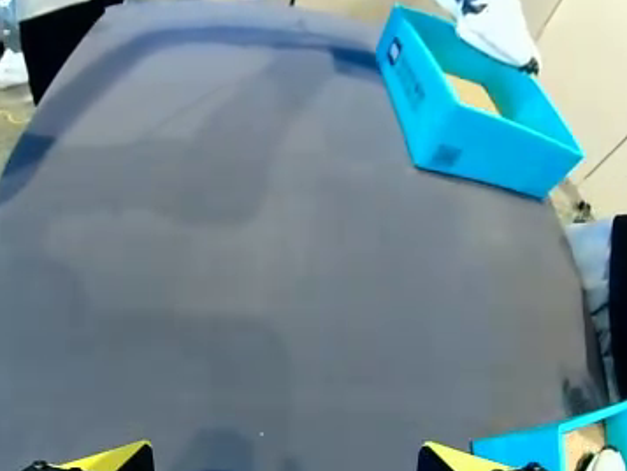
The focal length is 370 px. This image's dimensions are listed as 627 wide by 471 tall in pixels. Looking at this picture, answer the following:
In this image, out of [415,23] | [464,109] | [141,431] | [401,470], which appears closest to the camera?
[141,431]

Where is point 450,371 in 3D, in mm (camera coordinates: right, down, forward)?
(167, 155, 399)

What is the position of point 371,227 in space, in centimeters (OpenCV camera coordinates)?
(7.6, -1.2, 48.5)

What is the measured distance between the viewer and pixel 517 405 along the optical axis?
0.395 metres

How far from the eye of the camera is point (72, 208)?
1.332 ft

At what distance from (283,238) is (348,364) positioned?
0.168 meters

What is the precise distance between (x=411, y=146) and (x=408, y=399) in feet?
1.296

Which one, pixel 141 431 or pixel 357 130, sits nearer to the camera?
pixel 141 431

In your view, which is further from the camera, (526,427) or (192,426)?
(526,427)

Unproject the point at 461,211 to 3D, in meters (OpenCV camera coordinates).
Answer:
(0.229, -0.045, 0.547)

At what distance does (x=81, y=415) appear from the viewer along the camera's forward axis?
282 mm

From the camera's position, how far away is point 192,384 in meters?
0.329

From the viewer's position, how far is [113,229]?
1.318 ft

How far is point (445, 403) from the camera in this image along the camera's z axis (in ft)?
1.233

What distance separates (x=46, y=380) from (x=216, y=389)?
0.622 ft

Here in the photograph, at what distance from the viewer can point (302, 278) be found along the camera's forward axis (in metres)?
0.420

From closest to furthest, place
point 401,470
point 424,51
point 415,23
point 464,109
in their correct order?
point 401,470 → point 464,109 → point 424,51 → point 415,23

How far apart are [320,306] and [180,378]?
0.171 metres

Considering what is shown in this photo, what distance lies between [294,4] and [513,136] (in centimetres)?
161.5

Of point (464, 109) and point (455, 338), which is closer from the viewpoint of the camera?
point (455, 338)

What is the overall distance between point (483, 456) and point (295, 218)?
364 mm

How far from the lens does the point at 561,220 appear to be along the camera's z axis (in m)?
0.627

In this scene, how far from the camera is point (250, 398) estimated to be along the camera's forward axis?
0.334 metres
